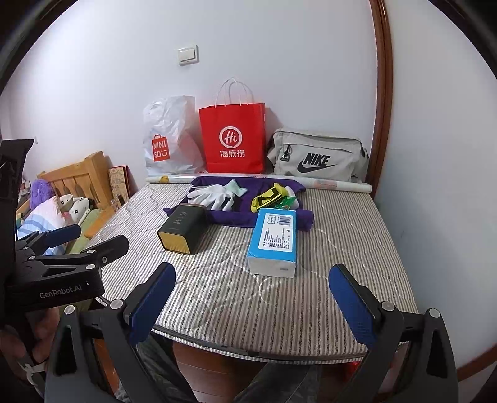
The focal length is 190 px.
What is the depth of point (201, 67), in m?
0.59
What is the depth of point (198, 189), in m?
0.58
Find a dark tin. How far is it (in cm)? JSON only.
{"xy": [181, 229], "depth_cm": 39.6}
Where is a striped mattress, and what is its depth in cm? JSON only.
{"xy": [341, 247], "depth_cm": 42.4}
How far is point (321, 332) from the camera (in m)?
0.27
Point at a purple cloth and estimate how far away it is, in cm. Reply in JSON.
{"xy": [242, 217], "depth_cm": 48.4}
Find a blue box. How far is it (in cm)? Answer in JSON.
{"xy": [274, 241], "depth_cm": 36.6}
